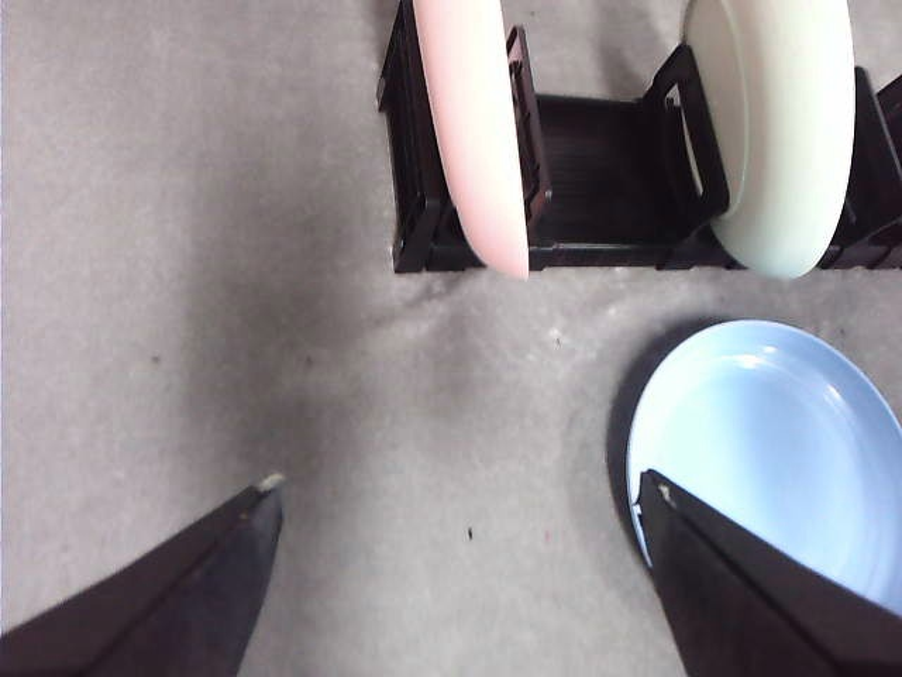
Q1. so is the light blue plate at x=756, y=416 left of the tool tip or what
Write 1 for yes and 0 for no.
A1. 0

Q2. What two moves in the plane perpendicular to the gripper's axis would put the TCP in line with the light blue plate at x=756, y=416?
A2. Right: 18.1cm; down: 11.3cm.

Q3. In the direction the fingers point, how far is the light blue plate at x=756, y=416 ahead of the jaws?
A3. Roughly 25.0cm.

